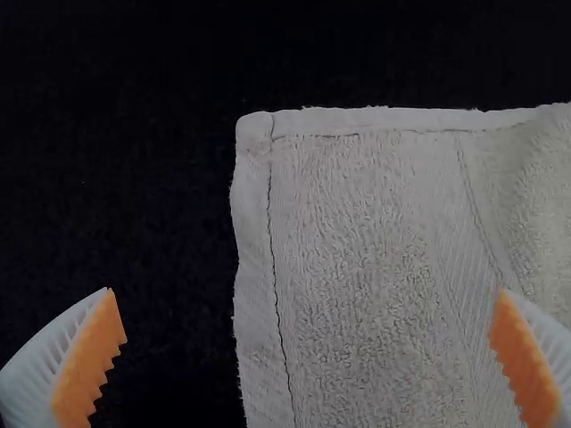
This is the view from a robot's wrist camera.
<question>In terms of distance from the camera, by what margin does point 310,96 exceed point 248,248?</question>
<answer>2.5 cm</answer>
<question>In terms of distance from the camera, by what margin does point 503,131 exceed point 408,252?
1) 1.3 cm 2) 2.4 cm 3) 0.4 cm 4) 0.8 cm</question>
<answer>2</answer>
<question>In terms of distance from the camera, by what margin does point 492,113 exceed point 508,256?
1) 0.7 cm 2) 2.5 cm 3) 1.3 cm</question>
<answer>2</answer>
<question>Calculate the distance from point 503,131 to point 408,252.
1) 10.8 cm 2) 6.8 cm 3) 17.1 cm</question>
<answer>2</answer>
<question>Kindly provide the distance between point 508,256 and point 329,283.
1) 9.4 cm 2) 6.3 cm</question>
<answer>2</answer>
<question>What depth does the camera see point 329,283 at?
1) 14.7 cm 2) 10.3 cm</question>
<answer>1</answer>
